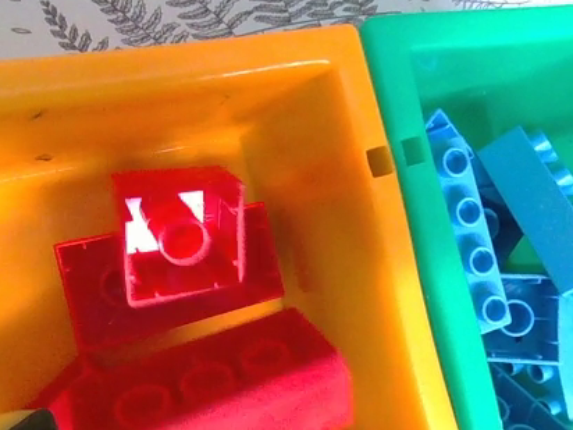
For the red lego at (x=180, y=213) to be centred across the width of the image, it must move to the right.
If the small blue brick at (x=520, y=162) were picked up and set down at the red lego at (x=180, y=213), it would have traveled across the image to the left.
